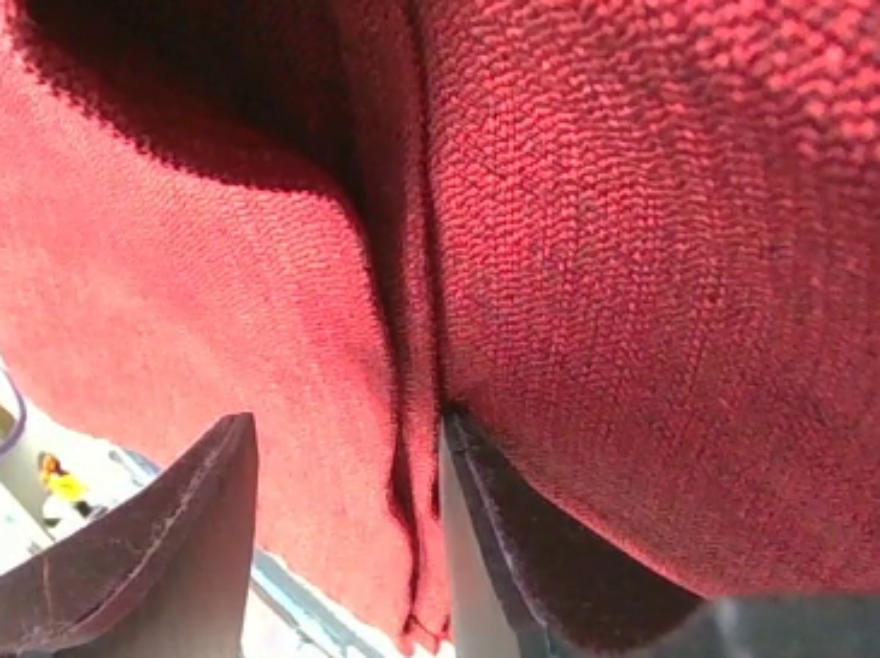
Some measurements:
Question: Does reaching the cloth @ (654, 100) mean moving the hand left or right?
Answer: right

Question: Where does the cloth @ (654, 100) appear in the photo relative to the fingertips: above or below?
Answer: above

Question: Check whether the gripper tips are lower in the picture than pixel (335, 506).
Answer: no

